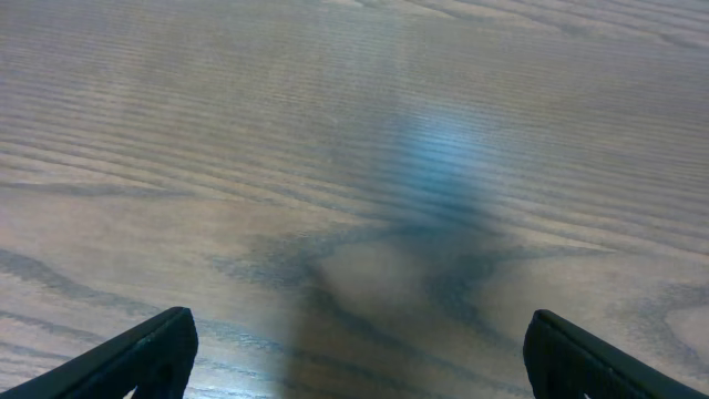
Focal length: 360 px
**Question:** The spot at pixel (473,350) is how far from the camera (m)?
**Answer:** 0.183

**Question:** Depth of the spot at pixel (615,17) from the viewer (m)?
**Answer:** 0.289

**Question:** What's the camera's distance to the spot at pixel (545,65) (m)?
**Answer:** 0.265

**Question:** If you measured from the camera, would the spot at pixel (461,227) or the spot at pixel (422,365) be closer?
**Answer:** spot at pixel (422,365)

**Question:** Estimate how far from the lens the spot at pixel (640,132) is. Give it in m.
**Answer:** 0.243

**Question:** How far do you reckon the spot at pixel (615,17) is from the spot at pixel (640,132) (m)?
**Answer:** 0.114

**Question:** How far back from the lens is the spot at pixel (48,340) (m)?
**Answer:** 0.178

